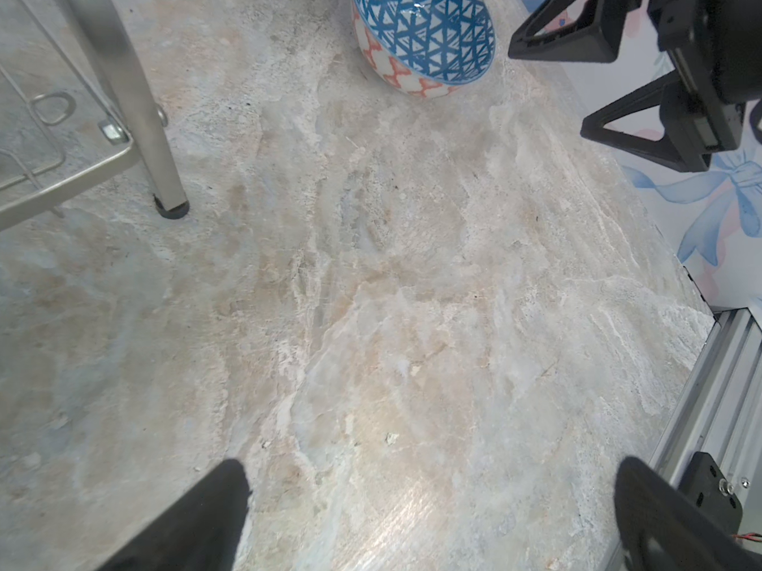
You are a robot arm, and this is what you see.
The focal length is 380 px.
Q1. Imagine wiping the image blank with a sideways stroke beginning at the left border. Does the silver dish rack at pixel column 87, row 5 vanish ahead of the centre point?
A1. yes

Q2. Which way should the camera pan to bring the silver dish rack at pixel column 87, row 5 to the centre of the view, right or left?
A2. left

